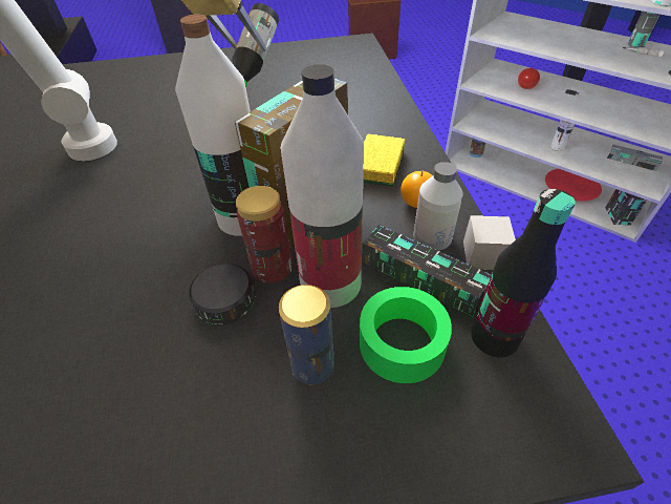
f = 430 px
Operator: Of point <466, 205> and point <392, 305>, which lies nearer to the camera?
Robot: point <392, 305>
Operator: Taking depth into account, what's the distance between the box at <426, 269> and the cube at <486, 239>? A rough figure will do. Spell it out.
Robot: ten centimetres
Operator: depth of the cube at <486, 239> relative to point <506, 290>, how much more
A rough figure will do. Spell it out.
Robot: fifteen centimetres
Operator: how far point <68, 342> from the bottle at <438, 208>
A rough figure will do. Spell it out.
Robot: fifty-three centimetres
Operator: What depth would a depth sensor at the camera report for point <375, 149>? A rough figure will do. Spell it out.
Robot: eighty centimetres
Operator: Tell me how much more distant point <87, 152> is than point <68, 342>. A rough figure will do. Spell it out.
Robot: twenty-six centimetres
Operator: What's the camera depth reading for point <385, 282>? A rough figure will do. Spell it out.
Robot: sixty-two centimetres
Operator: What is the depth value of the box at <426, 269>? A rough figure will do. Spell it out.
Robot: fifty-eight centimetres
